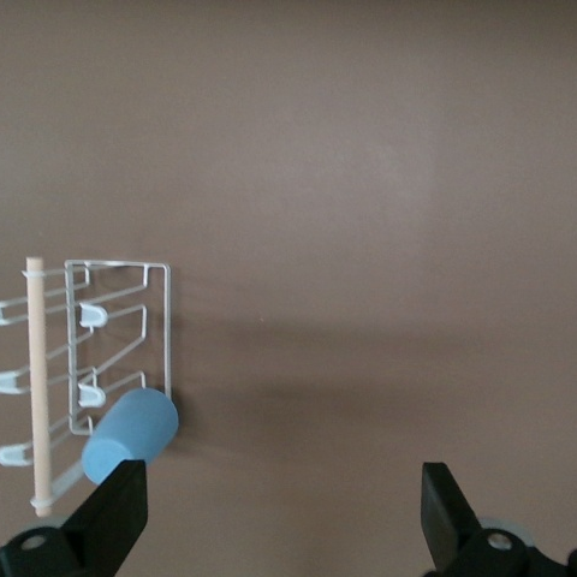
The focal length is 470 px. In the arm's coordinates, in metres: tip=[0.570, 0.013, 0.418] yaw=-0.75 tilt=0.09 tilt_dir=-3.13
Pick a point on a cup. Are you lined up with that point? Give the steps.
Cup: at (131, 434)
Going straight down, the gripper lands at: (330, 293)
Gap right in the image ~ -0.202 m
Gap up in the image ~ -0.125 m
Image right, in the arm's axes = (cos(yaw), sin(yaw)) = (cos(-0.75), sin(-0.75)) = (0.732, -0.682)
Image up, in the arm's axes = (-sin(yaw), cos(yaw)) = (0.682, 0.732)
Move = gap right * image right + gap up * image up = -0.202 * (0.732, -0.682) + (-0.125) * (0.682, 0.732) = (-0.233, 0.046) m
Goal = tip + move = (0.570, 0.013) + (-0.233, 0.046) = (0.337, 0.059) m
Length of the move = sqrt((-0.233)**2 + 0.046**2) = 0.237 m
Lined up (within 0.02 m)? 0.237 >= 0.02, so no
